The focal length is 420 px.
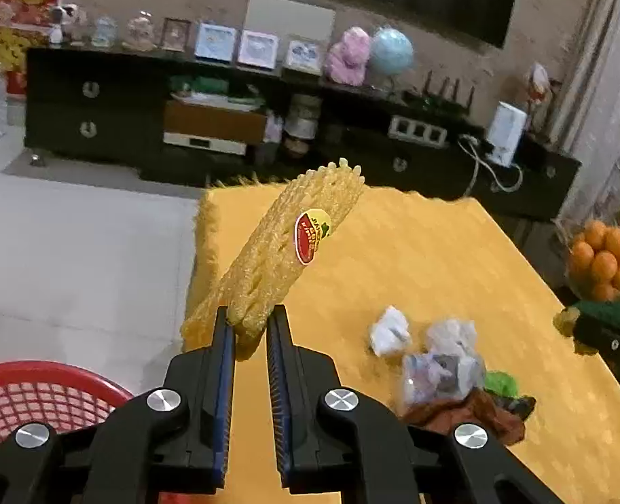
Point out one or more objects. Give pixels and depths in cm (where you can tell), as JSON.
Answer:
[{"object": "black TV cabinet", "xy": [246, 134], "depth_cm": 142.2}, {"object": "green packet", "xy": [504, 382], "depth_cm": 37.3}, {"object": "yellow table", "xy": [382, 257], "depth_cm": 56.7}, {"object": "yellow foam fruit net", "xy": [280, 257]}, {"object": "brown rag", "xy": [477, 416]}]

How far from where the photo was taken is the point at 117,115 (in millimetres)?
1228

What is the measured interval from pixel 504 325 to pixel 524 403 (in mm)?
202

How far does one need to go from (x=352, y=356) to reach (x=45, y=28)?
175.3cm

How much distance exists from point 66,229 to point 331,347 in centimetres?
94.8

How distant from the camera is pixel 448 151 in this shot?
1512 millimetres

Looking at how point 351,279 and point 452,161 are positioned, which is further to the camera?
point 452,161

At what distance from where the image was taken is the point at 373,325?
41.7 cm

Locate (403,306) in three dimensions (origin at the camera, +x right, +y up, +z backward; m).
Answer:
(0.111, -0.064, -0.486)

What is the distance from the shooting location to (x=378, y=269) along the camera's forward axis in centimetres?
53.9

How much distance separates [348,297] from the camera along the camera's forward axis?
0.471m

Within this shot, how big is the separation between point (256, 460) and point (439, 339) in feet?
0.713

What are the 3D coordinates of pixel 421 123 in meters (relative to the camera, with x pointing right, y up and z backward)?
(0.419, 0.460, -1.455)

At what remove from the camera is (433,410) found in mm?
301

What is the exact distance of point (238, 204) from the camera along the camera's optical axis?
0.577 m

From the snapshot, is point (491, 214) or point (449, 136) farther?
point (491, 214)

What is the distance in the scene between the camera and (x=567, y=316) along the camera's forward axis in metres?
0.252

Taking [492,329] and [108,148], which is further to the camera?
[108,148]
